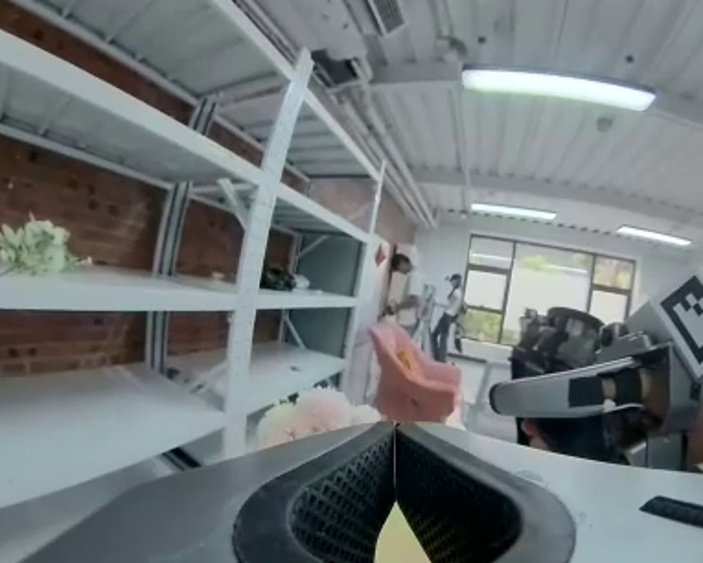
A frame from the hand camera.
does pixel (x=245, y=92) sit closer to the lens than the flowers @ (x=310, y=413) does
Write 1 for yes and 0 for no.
0
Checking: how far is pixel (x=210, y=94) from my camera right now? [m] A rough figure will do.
1.1
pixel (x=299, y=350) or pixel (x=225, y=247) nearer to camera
pixel (x=225, y=247)
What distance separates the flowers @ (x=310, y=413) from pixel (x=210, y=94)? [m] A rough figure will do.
1.5
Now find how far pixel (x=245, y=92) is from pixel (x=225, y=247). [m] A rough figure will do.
0.9
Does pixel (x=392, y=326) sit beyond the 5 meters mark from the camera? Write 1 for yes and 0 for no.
0
